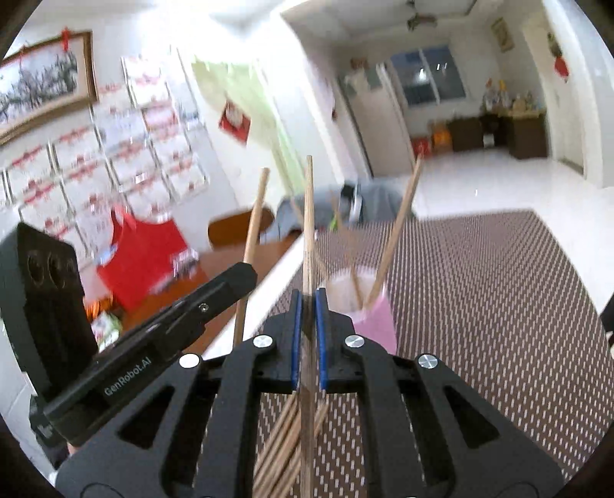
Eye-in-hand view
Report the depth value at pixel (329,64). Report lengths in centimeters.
284.2
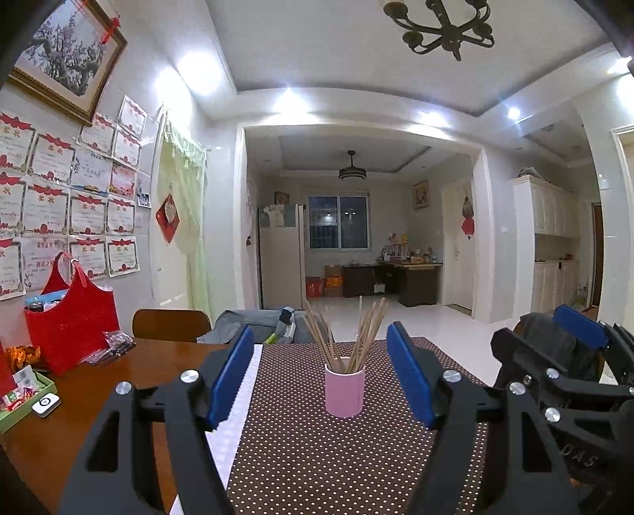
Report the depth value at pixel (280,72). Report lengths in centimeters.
168.9
